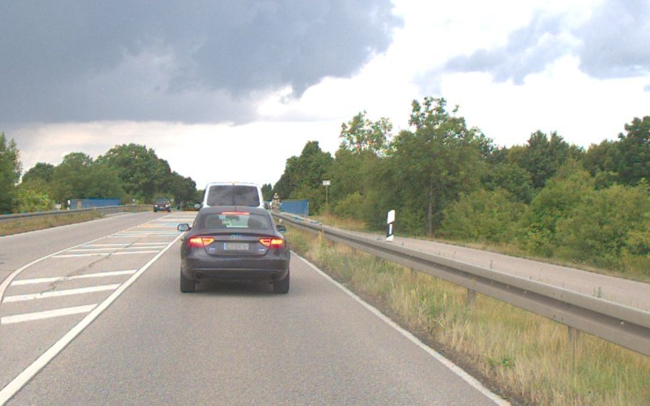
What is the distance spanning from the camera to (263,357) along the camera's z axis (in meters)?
10.4

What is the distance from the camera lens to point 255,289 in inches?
725

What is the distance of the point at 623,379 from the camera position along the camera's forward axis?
303 inches

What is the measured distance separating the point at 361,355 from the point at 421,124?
3761 centimetres

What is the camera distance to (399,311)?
1459cm

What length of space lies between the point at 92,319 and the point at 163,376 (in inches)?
174

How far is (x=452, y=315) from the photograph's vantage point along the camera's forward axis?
12.6 meters

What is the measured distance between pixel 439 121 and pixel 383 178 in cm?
514

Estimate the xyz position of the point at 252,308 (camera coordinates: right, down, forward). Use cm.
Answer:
(-103, 142, 1515)

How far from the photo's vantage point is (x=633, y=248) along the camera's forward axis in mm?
24662

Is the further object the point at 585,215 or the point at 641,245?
the point at 585,215

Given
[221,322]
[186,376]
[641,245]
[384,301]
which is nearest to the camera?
[186,376]

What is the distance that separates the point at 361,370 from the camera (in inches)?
384

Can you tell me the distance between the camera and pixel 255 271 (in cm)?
1688

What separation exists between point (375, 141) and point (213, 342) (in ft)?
175

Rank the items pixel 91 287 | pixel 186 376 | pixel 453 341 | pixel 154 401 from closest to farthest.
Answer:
pixel 154 401, pixel 186 376, pixel 453 341, pixel 91 287

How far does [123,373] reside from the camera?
9.39 m

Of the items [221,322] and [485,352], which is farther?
[221,322]

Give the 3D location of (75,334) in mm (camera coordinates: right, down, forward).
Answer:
(-2790, 1411, 11824)

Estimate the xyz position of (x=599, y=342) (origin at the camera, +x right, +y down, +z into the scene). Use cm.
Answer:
(212, 103, 850)

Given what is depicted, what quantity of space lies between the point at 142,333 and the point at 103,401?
4.10 metres

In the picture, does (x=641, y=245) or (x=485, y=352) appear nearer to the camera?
(x=485, y=352)

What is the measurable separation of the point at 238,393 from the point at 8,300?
27.1 feet
